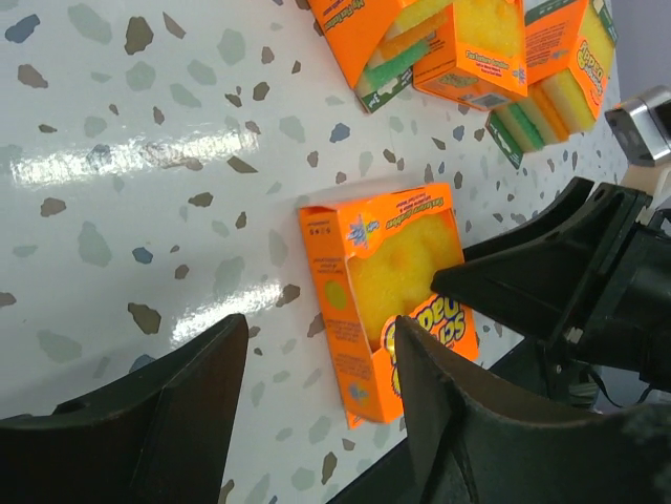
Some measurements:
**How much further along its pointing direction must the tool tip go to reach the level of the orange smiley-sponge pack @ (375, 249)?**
0.083 m

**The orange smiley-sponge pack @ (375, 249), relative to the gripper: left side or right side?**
Right

